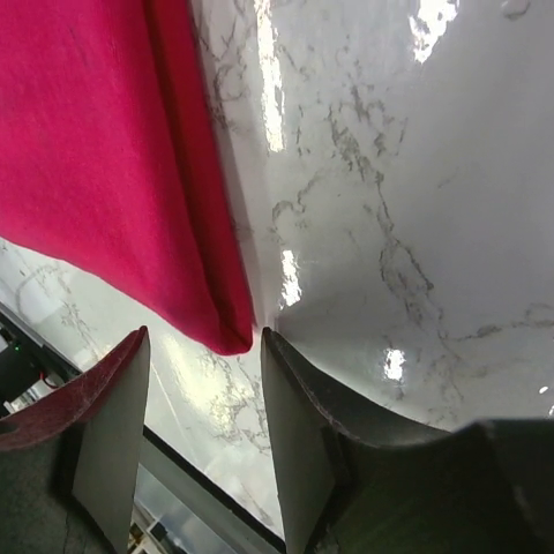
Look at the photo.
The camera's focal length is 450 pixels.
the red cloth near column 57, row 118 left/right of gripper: Left
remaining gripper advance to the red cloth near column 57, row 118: 42 mm
